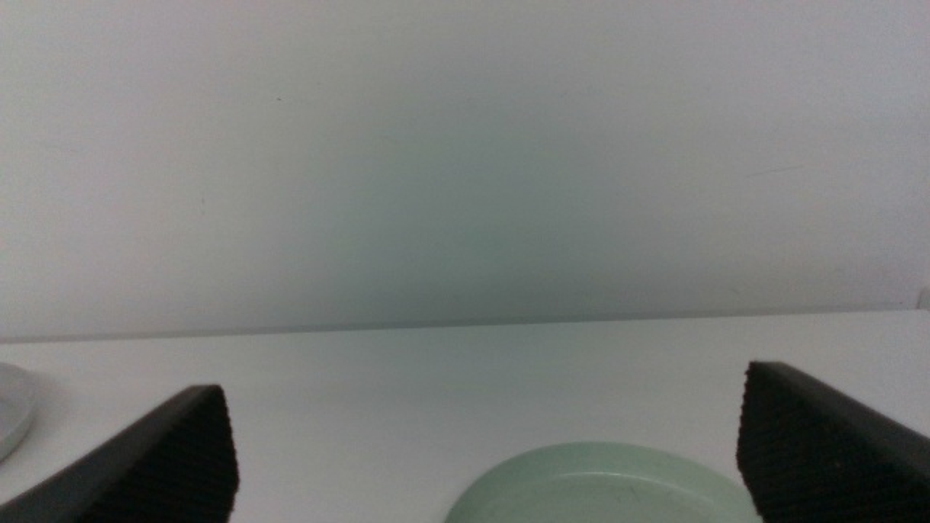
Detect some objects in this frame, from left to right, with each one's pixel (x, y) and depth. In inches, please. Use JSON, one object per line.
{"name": "white plate", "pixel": [18, 400], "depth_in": 19.9}
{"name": "light green plate", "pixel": [570, 483], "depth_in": 16.3}

